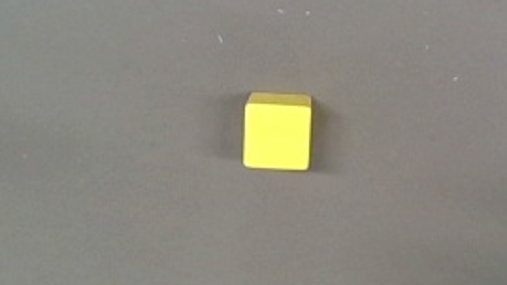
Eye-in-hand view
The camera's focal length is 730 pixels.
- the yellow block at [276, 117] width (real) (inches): 2.0
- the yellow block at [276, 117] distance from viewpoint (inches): 21.8
